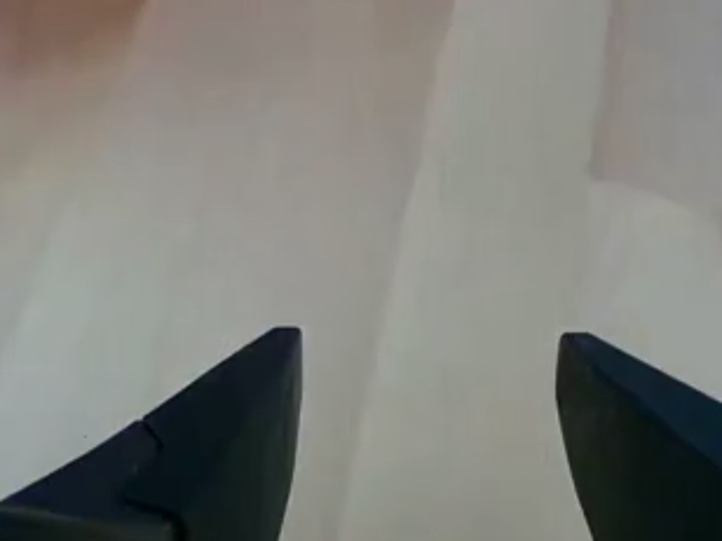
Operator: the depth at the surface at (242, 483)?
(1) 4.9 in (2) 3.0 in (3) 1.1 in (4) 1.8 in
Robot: (2) 3.0 in
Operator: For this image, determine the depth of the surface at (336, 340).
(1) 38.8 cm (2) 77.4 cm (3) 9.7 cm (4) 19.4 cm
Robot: (4) 19.4 cm
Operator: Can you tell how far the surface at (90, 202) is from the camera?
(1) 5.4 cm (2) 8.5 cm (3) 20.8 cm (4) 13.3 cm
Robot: (3) 20.8 cm
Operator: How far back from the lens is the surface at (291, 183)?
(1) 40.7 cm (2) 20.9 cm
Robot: (2) 20.9 cm
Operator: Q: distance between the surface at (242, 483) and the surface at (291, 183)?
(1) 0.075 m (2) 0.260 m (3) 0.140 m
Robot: (3) 0.140 m
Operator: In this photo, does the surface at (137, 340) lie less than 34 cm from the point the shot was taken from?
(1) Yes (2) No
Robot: (1) Yes
